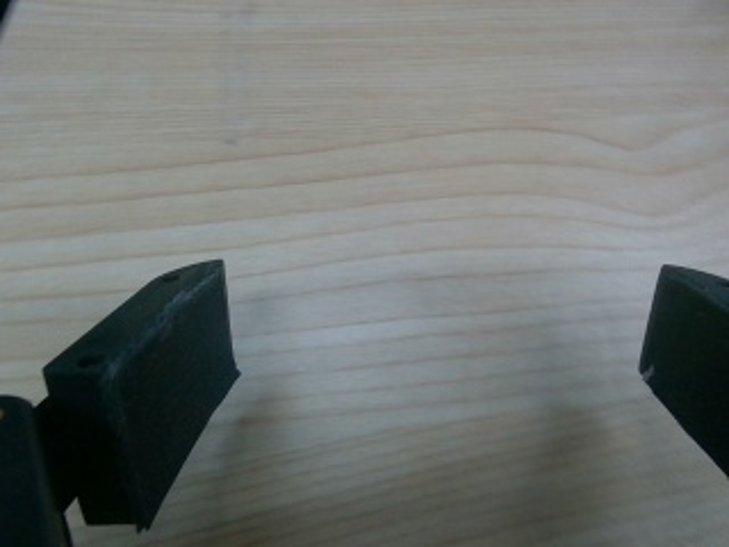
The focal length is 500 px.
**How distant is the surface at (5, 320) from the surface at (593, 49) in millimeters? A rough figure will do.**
~203 millimetres

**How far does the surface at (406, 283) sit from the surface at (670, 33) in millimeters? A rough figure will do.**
~147 millimetres

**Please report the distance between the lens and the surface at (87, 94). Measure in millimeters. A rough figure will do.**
~170 millimetres

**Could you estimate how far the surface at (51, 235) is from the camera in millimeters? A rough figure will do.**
~142 millimetres

